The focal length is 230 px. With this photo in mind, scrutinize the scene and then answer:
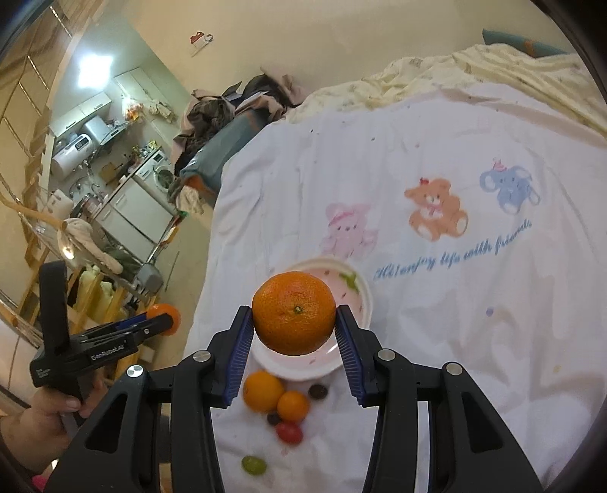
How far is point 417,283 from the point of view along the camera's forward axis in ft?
0.921

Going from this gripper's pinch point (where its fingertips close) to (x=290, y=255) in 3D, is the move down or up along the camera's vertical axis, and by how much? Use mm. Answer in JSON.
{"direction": "up", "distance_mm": 32}

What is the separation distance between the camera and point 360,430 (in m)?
0.198

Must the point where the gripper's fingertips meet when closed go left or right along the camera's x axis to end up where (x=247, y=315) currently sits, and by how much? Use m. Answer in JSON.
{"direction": "left", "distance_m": 0.024}

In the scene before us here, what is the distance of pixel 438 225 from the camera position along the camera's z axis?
1.029ft

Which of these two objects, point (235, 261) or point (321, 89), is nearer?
point (235, 261)

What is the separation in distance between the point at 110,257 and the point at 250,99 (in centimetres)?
120.1

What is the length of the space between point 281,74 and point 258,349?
1445mm

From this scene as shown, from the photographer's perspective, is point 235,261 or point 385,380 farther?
point 235,261

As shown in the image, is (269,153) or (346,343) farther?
(269,153)

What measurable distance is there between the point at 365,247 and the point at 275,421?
11.62 inches

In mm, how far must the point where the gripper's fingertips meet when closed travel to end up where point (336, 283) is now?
239

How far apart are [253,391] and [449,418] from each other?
27.2cm

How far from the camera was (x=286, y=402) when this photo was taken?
0.816 ft

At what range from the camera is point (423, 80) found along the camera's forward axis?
64.7 cm

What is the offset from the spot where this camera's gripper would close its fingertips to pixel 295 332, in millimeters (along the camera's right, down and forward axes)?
(-1, 0, -25)

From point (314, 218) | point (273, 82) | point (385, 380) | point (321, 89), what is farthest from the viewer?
point (273, 82)

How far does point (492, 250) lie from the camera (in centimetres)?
23.8

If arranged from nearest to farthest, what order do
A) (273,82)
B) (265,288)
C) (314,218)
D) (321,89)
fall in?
(265,288) < (314,218) < (321,89) < (273,82)

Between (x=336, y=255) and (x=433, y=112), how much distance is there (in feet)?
1.720

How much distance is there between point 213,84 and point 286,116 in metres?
0.939

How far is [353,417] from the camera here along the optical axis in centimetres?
21.6

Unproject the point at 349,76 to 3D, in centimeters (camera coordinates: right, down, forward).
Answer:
(33.9, -108.6, 111.4)

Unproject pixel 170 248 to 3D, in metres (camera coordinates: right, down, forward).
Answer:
(-1.272, -0.047, 2.170)

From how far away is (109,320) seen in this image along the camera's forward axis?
117.9 cm

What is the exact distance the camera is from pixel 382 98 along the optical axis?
708 millimetres

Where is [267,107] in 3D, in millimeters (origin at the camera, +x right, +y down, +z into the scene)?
(-116, -632, 873)
